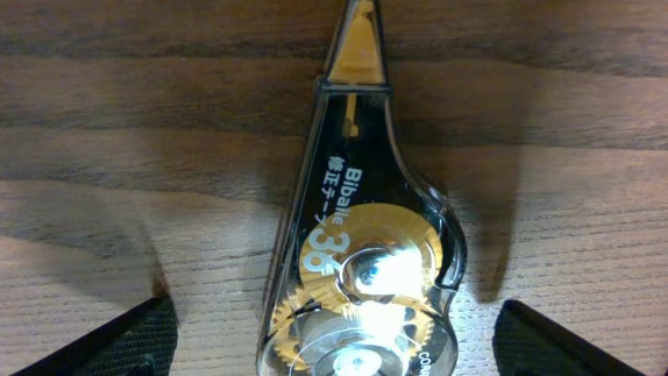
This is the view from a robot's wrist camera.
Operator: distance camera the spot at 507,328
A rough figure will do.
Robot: 9 centimeters.
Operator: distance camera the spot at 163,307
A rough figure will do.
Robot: 9 centimeters.
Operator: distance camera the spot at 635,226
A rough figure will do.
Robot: 9 centimeters.
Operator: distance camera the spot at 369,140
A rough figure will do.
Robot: 6 centimeters.
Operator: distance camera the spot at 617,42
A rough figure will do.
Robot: 7 centimeters.
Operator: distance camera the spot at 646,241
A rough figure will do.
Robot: 9 centimeters.
